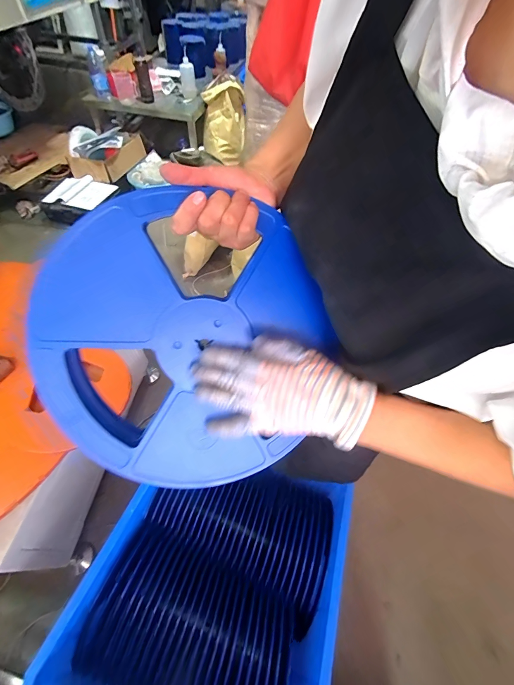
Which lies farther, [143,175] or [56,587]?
[143,175]

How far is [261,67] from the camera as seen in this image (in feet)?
3.052

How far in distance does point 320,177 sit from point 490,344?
0.184 m

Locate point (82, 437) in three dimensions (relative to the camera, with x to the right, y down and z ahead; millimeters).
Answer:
(-179, 97, 308)

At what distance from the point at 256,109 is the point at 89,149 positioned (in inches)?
55.19

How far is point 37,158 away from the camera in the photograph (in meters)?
2.027

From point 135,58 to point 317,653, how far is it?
2.795 metres

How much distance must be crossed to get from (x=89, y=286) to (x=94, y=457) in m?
0.177

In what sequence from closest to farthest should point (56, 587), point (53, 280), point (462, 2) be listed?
1. point (462, 2)
2. point (53, 280)
3. point (56, 587)

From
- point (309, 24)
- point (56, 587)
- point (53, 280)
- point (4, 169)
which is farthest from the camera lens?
point (4, 169)

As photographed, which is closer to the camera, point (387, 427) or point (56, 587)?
point (387, 427)

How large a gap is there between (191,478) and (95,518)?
936mm

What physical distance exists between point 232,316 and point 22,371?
73.9 cm

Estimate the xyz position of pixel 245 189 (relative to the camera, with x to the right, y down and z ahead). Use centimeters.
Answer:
(-1.2, -16.5, 32.4)

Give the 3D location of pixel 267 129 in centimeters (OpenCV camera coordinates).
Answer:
(4.1, -80.7, 114.0)

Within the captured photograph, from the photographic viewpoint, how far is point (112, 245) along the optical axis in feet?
0.974

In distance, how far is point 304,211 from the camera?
282 millimetres

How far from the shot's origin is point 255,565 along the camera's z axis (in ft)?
2.316

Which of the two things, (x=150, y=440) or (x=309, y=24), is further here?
(x=309, y=24)

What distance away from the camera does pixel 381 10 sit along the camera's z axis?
7.26 inches

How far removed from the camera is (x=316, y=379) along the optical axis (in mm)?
293

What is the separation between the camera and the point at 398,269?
0.210 metres

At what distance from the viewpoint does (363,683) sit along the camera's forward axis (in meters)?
0.909
